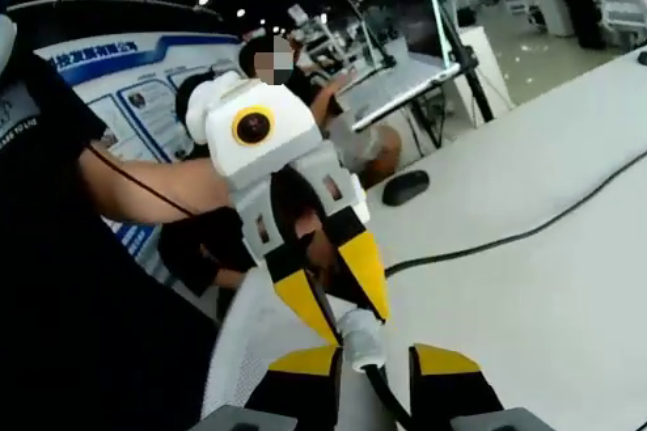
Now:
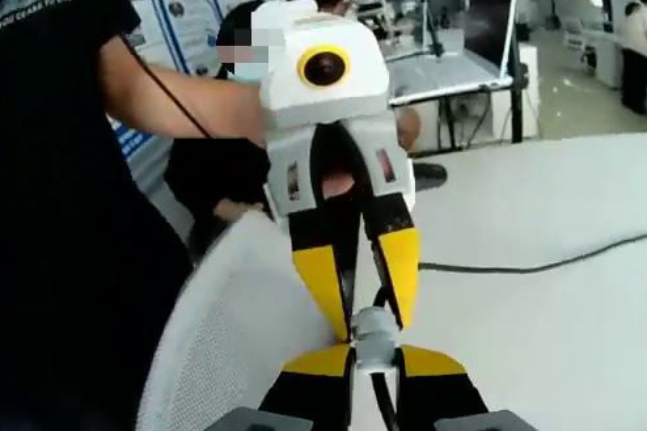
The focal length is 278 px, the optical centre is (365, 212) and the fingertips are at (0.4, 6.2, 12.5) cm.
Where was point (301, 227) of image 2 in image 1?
[277, 263]
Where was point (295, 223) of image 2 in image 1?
[271, 261]
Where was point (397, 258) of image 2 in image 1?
[358, 261]
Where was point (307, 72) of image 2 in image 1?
[241, 136]
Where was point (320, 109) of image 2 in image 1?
[265, 161]
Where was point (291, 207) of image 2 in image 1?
[265, 249]
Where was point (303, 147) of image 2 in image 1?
[264, 197]
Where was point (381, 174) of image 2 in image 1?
[330, 196]
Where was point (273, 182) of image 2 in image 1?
[247, 235]
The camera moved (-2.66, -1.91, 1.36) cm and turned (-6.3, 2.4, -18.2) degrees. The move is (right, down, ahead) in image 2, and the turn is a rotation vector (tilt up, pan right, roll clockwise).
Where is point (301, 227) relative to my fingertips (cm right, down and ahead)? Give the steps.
In image 1: (277, 263)
Lens distortion: small
With the camera's turn undone = (277, 263) rotated by (6.3, -2.4, 18.2) degrees = (258, 201)
Disparity in x = 258 - 301 = -43 px
Pixels from centre = 258 - 365 = -107 px
Depth = (focal length × move right - pixels from centre × move ahead) / disparity = (278 × (-2.66) - (-107) × 1.36) / (-43) = (-739.48 - (-145.52)) / (-43) = -593.96 / (-43) = 13.8 cm
Right of the camera = (x - centre x) × depth / focal length = (301 - 365) × 13.8 / 278 = -3.2 cm
Down from the camera = (y - centre y) × depth / focal length = (227 - 212) × 13.8 / 278 = 0.7 cm
Offset = (right, down, depth) - fingertips = (-3.2, 0.7, 13.8) - (0.4, 6.2, 12.5) = (-3.6, -5.5, 1.3) cm
Is that point where the fingertips would close? no
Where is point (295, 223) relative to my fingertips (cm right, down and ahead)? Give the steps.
In image 1: (271, 261)
Lens distortion: too large to triangulate
Estimated depth ≈ 14.2 cm
Right of the camera = (x - centre x) × depth / focal length = (295 - 365) × 14.2 / 278 = -3.6 cm
Down from the camera = (y - centre y) × depth / focal length = (223 - 212) × 14.2 / 278 = 0.6 cm
Offset = (right, down, depth) - fingertips = (-3.6, 0.6, 14.2) - (0.4, 6.2, 12.5) = (-4.0, -5.6, 1.7) cm
Is that point where the fingertips would close? no
